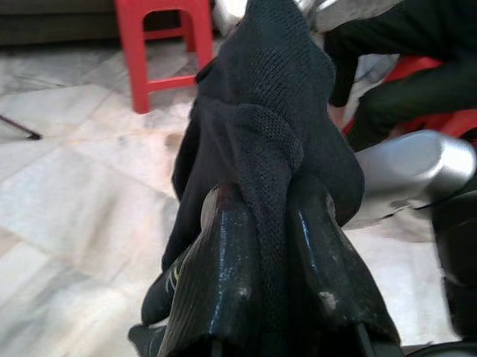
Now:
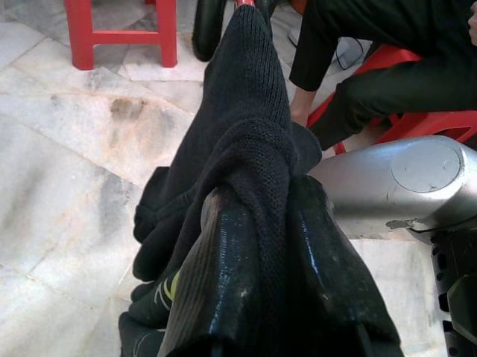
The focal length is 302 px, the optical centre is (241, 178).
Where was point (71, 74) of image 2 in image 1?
[133, 118]
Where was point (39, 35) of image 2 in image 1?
[107, 91]
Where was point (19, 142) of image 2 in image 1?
[97, 177]
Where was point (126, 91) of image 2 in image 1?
[176, 127]
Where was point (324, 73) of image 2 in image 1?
[350, 90]
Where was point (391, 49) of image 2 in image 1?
[410, 60]
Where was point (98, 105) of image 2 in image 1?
[155, 141]
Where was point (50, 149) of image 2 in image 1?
[120, 181]
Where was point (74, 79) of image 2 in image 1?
[135, 122]
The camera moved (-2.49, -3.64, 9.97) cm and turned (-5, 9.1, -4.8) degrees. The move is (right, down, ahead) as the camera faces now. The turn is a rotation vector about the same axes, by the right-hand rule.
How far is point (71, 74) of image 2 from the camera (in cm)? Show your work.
In image 1: (133, 118)
Lens distortion: small
With the camera's turn undone = (133, 118) rotated by (5, -9.1, 4.8) degrees = (79, 73)
Parallax in x = 79 - 71 = 8 px, too small to triangulate
Depth by eye ~ 96.3 cm
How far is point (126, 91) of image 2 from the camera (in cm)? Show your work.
In image 1: (176, 127)
Lens distortion: small
With the camera's turn undone = (176, 127) rotated by (5, -9.1, 4.8) degrees = (128, 88)
Parallax in y = 88 - 91 = -3 px, too small to triangulate
Depth by eye ~ 100.1 cm
